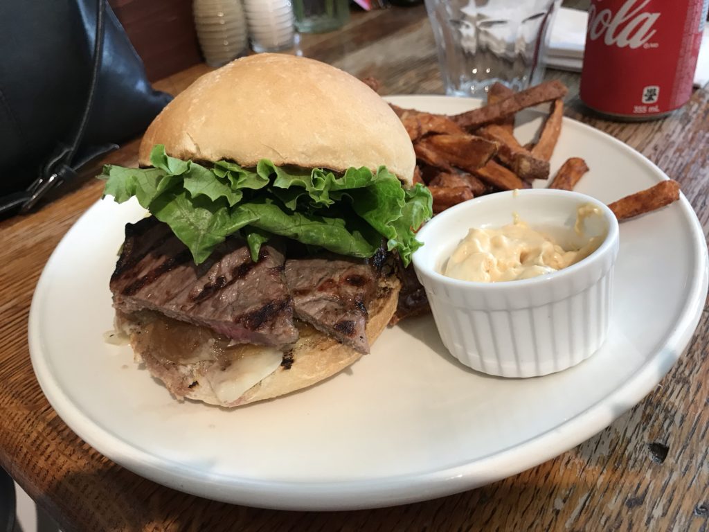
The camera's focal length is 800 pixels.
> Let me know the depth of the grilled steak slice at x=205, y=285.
approximately 308 millimeters
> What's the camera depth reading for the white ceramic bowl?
approximately 292 millimeters
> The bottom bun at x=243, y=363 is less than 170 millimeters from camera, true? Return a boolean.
false
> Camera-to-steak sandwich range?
approximately 317 millimeters
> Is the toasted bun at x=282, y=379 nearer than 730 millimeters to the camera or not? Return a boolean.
true
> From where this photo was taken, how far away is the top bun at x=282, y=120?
approximately 307 millimeters
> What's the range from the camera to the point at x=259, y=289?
approximately 305 millimeters
